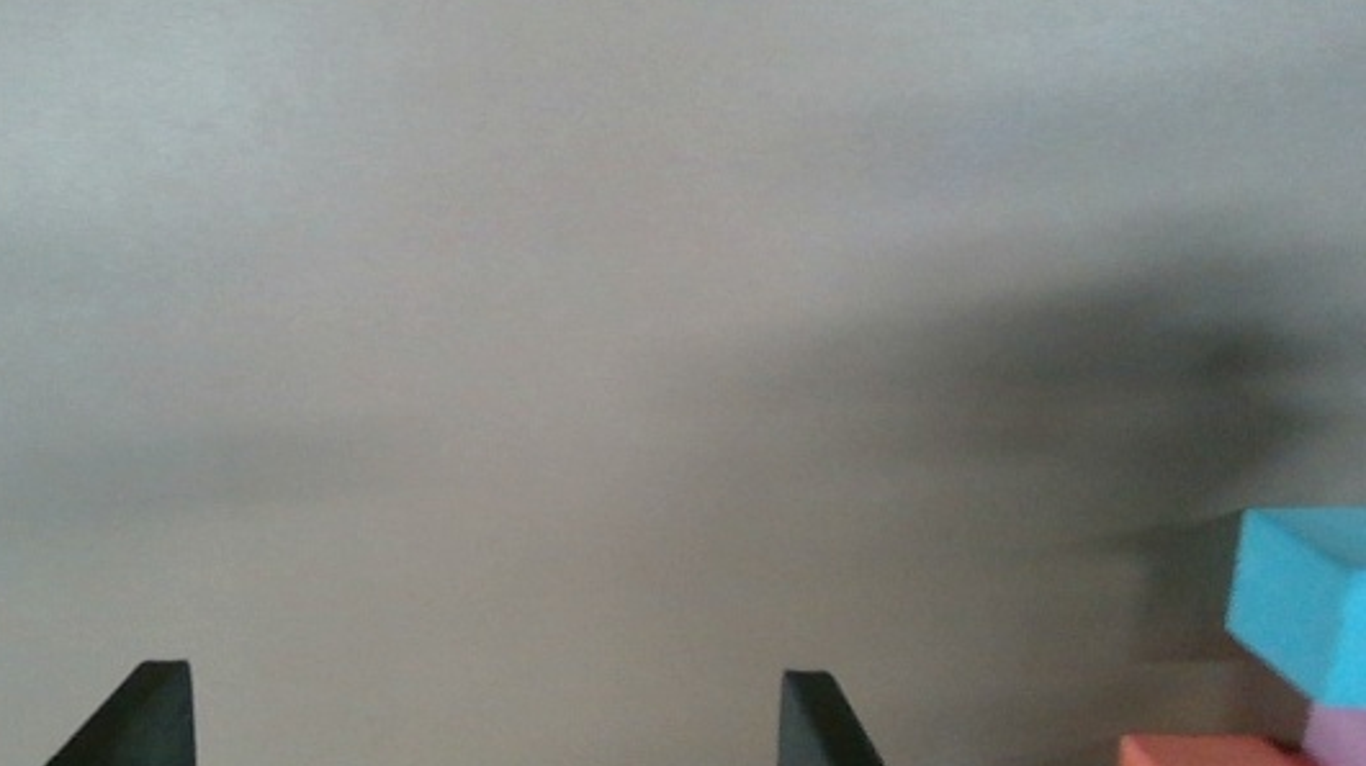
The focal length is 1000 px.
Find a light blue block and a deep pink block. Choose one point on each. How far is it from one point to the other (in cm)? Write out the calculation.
Light blue block: pixel (1300, 564), depth ≈ 39.8 cm
Deep pink block: pixel (1328, 726), depth ≈ 44.4 cm
Difference across the image ≈ 9.5 cm
Depth difference = 44.4 − 39.8 = 4.6 cm
Total distance = √(difference across the image² + depth difference²) = √(9.5² + 4.6²) = 10.6 cm
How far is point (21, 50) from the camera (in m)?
0.41
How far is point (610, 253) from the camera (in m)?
0.42
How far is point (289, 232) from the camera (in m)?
0.42
